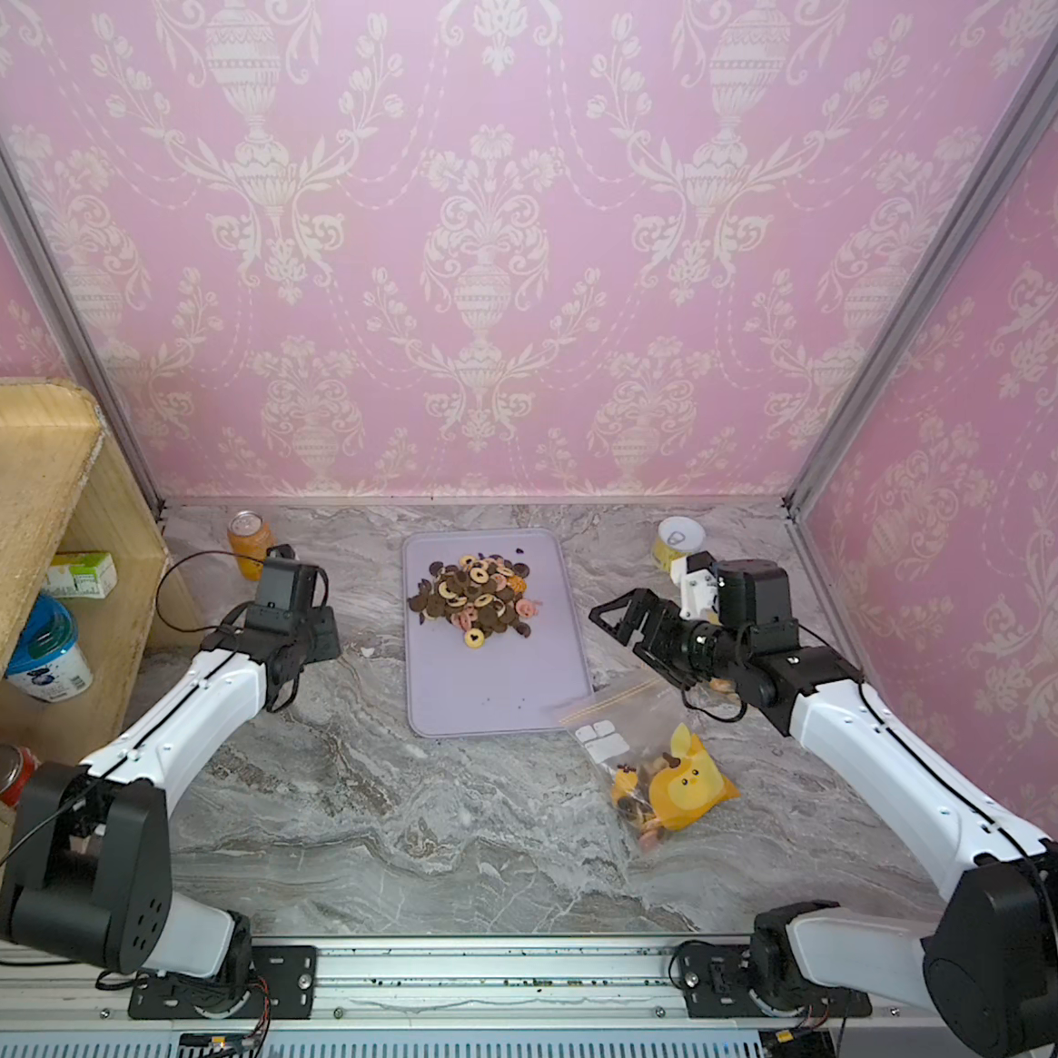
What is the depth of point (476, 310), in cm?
97.6
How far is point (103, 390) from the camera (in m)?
1.06
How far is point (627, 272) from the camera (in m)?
0.93
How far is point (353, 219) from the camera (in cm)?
87.5
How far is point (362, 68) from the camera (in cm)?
75.2
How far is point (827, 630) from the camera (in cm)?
106.5
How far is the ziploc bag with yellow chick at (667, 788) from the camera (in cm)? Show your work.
Actual size: about 14.7 cm
Edges: (620, 819), (714, 756)
Apparent size = sqrt((714 - 620)^2 + (819 - 756)^2) = 113 px
Focal length: about 670 px
Distance from the camera = focal length * actual size / apparent size = 670 * 14.7 / 113 = 87.2 cm
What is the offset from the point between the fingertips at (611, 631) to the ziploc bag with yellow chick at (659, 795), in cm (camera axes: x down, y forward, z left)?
20.3, -0.2, -5.9
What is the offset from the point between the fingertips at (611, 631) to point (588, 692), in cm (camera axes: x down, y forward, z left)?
10.0, 13.1, 0.1
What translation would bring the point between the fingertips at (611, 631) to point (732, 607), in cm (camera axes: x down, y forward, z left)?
-4.1, -17.4, -7.5
